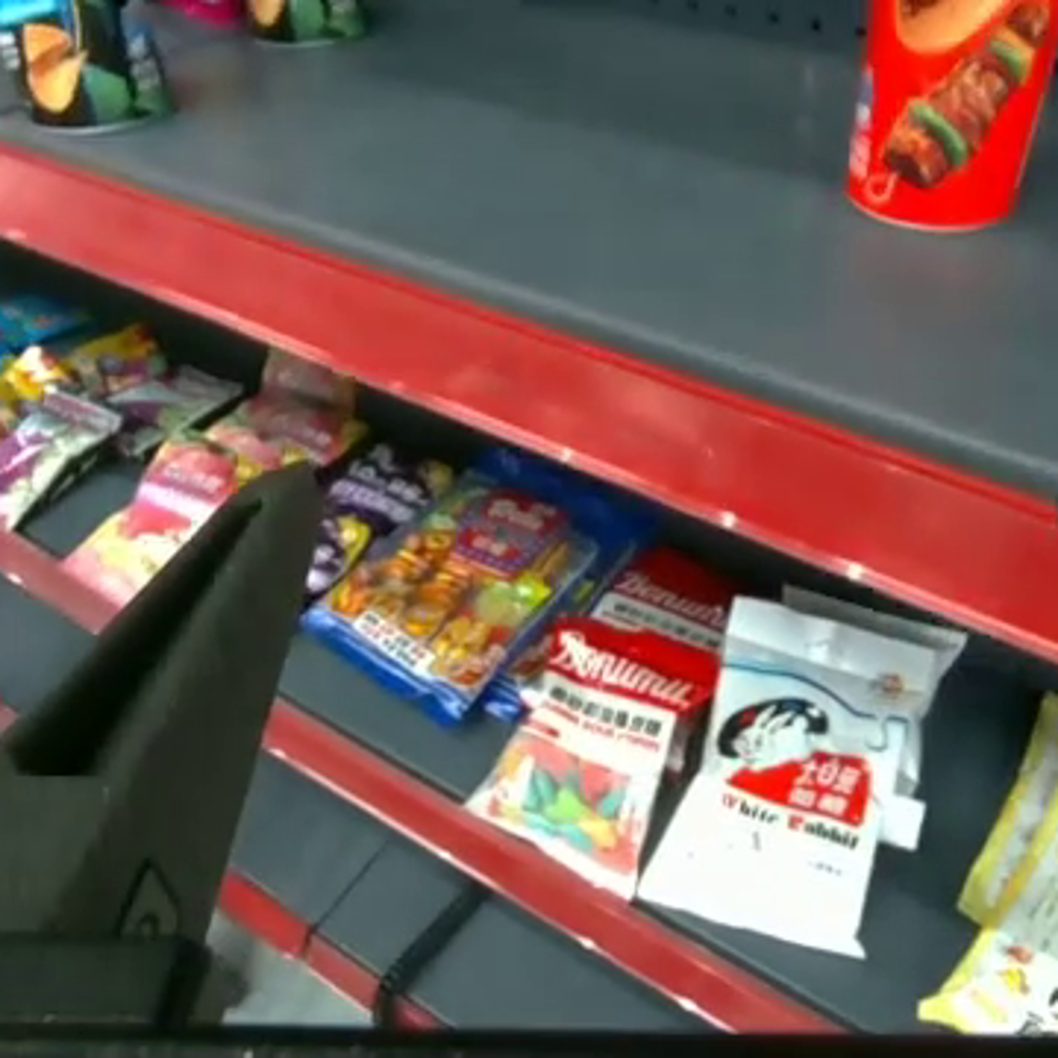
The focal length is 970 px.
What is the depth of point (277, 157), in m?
0.428
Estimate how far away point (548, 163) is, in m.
0.424
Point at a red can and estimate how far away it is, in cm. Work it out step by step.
Pixel: (953, 101)
Edges: (862, 99), (1040, 121)
Apparent size = sqrt((1040 - 862)^2 + (121 - 99)^2) = 179 px
Real size: about 6.3 cm
Distance from the camera = focal length * real size / apparent size = 970 * 6.3 / 179 = 34.1 cm
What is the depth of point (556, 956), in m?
0.973
